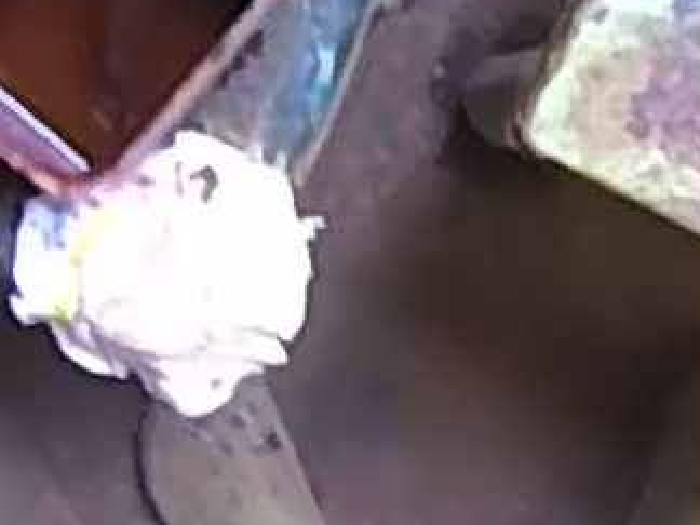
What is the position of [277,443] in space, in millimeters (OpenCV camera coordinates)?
(-57, 139, 1271)

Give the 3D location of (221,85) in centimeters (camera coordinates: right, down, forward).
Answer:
(-6.8, -9.4, 86.5)

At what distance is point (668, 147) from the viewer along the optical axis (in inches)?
31.54

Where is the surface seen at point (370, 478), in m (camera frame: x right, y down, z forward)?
(0.015, 0.174, 1.346)

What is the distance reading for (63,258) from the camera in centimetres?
87.2

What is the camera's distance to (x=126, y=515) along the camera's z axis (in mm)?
1296

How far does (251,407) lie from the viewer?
129.1 centimetres

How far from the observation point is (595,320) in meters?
1.358

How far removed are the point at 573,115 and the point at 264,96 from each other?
0.543ft

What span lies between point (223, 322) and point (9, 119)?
16.1cm

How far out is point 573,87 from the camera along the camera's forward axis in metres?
0.796

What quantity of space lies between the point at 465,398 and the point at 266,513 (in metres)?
0.204

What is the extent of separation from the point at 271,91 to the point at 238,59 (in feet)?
0.080

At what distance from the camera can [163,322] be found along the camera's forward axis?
86.6cm

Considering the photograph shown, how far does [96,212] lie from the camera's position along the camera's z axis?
2.853ft

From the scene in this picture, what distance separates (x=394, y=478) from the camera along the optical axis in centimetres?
135.0
